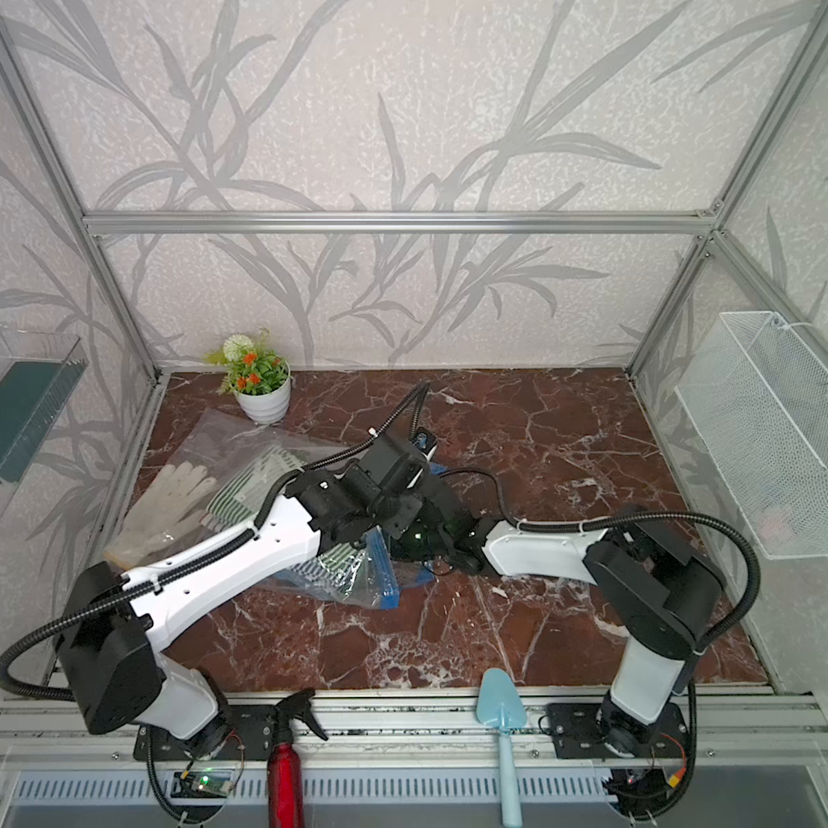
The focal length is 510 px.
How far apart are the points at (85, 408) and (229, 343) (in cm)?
30.8
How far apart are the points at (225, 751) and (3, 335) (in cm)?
69.9
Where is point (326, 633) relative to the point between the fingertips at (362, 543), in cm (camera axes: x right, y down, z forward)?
-6.0, 13.9, -4.3
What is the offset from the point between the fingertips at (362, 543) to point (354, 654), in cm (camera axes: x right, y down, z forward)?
-1.2, 16.6, -6.2
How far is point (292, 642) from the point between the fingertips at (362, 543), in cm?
19.6
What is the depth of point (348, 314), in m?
1.157
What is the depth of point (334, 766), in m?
0.731
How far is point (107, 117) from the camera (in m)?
0.835
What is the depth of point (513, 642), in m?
0.839
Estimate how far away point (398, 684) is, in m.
0.798
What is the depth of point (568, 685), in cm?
79.6
